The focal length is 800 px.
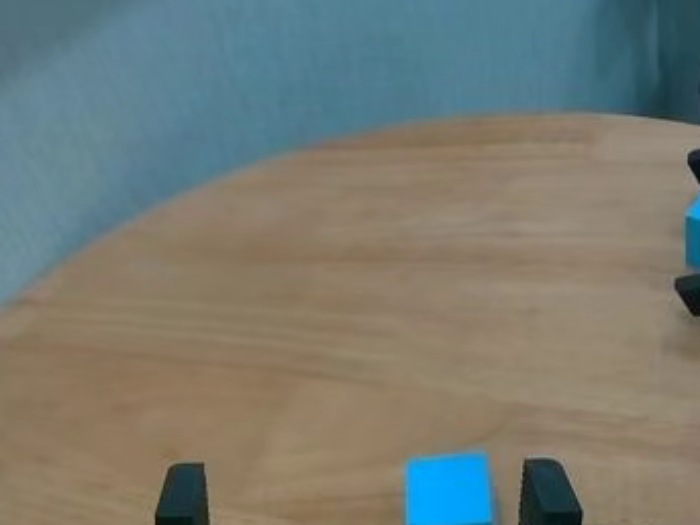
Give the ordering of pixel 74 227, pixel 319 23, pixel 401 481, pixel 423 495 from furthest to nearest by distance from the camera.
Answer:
pixel 319 23, pixel 74 227, pixel 401 481, pixel 423 495

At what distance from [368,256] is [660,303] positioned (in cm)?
15.5

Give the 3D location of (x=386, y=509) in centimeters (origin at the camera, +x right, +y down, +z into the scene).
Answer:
(1.5, 9.9, 32.3)

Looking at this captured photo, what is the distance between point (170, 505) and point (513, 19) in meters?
0.906

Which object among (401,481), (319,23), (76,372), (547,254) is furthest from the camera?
(319,23)

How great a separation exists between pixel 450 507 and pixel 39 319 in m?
0.311

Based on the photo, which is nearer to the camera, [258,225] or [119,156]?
[258,225]

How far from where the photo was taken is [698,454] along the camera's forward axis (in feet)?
1.007

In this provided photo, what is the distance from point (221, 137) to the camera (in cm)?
63.4

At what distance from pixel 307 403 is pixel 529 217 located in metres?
0.161

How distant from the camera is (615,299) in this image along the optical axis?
378mm

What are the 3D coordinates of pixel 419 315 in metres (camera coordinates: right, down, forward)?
(0.034, 0.027, 0.404)

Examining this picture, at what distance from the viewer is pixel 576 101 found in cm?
115.8

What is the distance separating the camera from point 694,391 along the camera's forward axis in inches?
12.95

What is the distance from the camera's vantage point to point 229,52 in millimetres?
620

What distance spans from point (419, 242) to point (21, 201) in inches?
10.20

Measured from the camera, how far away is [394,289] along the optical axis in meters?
0.424

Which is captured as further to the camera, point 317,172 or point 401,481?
point 317,172

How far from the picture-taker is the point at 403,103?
32.27 inches

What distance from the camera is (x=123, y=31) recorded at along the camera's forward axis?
541 millimetres

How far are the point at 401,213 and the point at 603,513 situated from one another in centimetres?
22.1

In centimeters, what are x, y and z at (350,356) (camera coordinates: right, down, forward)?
(0.0, 4.6, 39.5)
